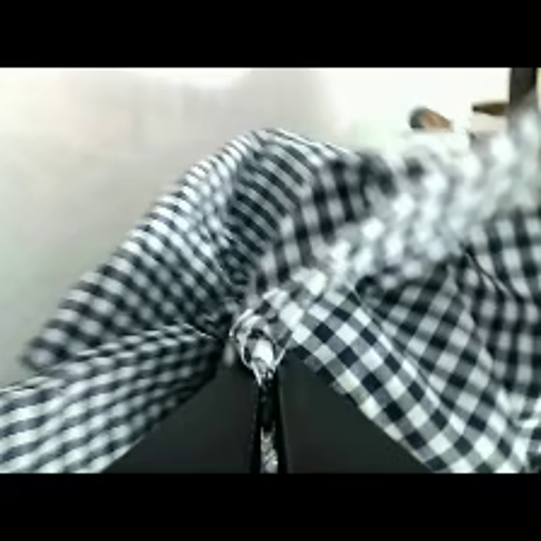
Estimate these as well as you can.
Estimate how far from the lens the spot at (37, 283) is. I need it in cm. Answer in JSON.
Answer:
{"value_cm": 22.3}
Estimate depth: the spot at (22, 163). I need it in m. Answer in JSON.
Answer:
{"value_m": 0.213}
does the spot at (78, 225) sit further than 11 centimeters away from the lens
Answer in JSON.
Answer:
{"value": true}
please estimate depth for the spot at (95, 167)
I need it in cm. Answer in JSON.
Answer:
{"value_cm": 24.3}
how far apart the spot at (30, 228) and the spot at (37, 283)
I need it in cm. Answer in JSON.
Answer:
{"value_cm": 2.2}
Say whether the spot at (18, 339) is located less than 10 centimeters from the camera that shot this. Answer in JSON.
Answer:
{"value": false}
